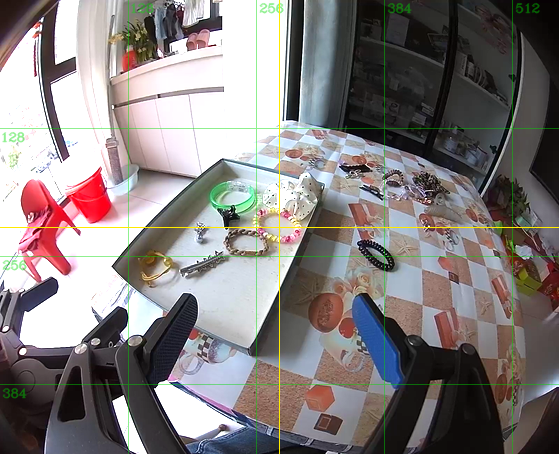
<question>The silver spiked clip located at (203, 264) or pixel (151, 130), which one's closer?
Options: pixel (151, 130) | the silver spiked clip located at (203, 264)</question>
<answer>the silver spiked clip located at (203, 264)</answer>
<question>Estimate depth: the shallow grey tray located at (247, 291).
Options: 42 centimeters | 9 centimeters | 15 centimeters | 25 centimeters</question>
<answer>25 centimeters</answer>
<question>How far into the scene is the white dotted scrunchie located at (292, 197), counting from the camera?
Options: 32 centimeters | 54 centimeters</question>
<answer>32 centimeters</answer>
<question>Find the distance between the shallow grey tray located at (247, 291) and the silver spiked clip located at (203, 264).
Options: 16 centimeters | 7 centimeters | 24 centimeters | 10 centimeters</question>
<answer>7 centimeters</answer>
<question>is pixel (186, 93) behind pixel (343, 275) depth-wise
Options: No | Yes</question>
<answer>Yes</answer>
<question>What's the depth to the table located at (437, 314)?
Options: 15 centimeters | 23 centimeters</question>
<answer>23 centimeters</answer>
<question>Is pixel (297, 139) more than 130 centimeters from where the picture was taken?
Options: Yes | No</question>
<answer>No</answer>
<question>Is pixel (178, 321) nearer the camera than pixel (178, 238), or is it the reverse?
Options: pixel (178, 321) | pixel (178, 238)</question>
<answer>pixel (178, 321)</answer>
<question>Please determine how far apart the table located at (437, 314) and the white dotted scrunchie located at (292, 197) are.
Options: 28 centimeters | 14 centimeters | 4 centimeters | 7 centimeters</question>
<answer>28 centimeters</answer>
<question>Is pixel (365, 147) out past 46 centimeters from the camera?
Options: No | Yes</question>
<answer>Yes</answer>
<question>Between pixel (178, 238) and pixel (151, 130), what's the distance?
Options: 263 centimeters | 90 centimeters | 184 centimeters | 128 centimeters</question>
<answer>128 centimeters</answer>
